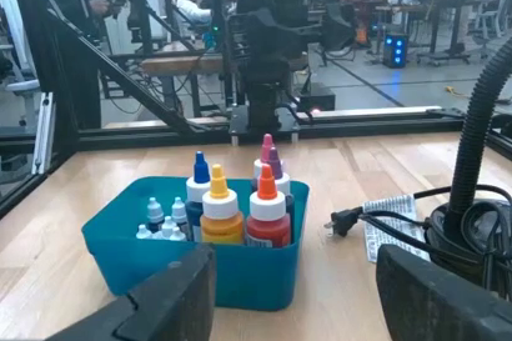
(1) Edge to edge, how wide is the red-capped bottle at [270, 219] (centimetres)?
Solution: Approx. 2.5 centimetres.
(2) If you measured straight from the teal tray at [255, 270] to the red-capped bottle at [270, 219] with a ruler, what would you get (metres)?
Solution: Approx. 0.039 metres.
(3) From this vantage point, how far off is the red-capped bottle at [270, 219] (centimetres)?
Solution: Approx. 29.5 centimetres.
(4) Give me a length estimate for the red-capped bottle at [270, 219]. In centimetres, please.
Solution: Approx. 6.0 centimetres.
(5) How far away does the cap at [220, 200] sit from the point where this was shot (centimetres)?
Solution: Approx. 29.7 centimetres.
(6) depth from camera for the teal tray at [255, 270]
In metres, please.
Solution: Approx. 0.299 metres.
